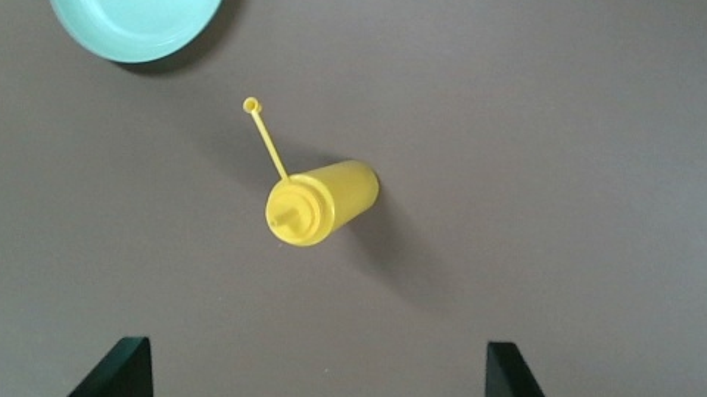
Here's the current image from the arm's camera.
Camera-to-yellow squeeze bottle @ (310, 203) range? About 36.5 cm
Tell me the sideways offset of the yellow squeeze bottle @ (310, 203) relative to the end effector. 2.0 cm left
